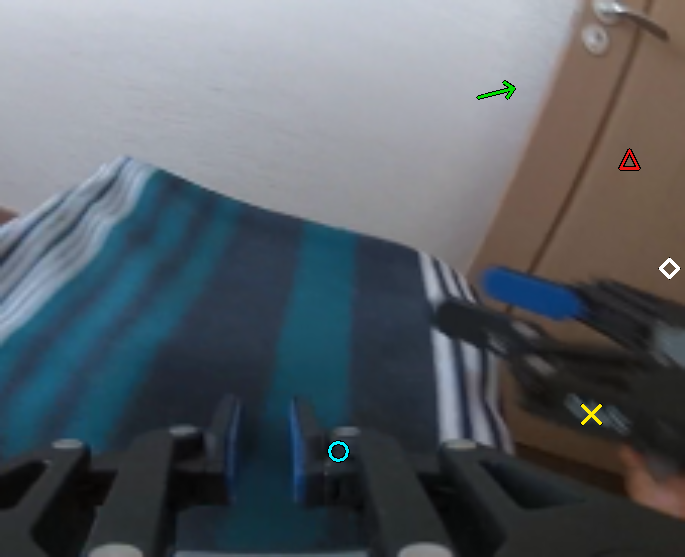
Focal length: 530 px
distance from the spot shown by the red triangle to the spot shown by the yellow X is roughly 90 centimeters
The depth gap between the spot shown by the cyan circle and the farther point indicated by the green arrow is 84 centimeters.
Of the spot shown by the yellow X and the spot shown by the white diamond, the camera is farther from the spot shown by the white diamond.
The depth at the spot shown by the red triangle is 88 centimeters.
